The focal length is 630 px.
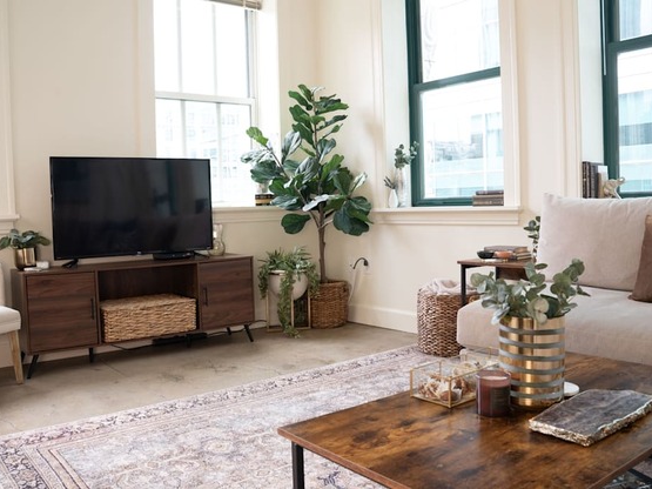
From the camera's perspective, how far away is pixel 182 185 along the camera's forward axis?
14.2ft

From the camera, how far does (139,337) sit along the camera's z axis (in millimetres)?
3942

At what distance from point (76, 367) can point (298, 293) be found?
5.40ft

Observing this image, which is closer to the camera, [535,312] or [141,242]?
[535,312]

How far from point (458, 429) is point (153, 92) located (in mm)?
3625

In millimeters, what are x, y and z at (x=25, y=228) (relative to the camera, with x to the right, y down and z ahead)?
(-1924, -102, 3947)

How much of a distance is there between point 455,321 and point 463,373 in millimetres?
2101

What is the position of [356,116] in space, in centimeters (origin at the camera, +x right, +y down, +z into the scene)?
(24, -102, 501)

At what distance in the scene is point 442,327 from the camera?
3.86m

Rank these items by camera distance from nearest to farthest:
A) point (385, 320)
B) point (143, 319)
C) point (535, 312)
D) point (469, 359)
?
1. point (535, 312)
2. point (469, 359)
3. point (143, 319)
4. point (385, 320)

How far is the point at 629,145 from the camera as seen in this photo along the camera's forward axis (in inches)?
150

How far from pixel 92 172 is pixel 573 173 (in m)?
2.93

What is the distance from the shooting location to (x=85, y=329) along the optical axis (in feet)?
12.3

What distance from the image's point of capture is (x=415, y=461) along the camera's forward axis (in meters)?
1.36

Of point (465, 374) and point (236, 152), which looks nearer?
point (465, 374)

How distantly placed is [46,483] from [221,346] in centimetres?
221

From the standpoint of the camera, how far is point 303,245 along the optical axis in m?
5.25

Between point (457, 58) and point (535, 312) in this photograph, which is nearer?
point (535, 312)

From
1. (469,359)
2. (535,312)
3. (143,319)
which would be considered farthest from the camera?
(143,319)

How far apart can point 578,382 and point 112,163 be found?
3.16 m

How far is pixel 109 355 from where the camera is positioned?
4.18m

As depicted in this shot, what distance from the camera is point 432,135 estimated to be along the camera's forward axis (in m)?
4.83

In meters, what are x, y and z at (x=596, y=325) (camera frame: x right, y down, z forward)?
(1.05, 0.31, 2.48)
